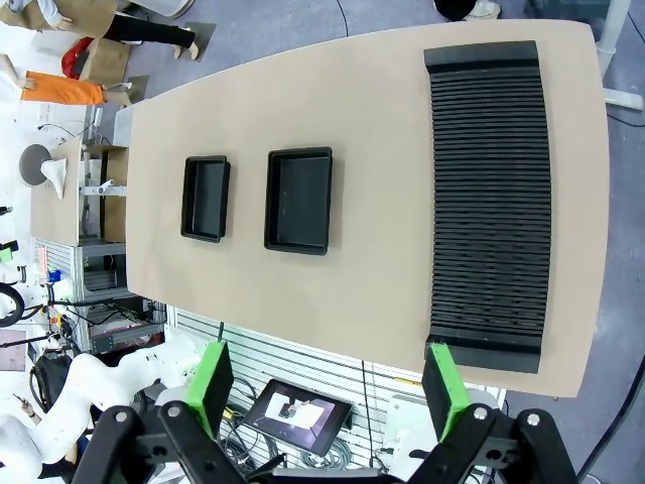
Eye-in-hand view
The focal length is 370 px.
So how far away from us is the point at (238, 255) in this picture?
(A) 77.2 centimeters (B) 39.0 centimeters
(A) 77.2 centimeters

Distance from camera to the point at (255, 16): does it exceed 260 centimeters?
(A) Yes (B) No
(B) No

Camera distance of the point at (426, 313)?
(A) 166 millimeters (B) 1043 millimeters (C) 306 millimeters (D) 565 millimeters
(D) 565 millimeters

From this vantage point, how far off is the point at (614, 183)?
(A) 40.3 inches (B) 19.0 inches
(A) 40.3 inches

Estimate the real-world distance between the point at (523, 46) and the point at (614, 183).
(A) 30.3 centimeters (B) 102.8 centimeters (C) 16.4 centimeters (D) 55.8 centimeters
(B) 102.8 centimeters

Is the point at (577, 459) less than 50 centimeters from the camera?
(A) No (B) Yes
(A) No

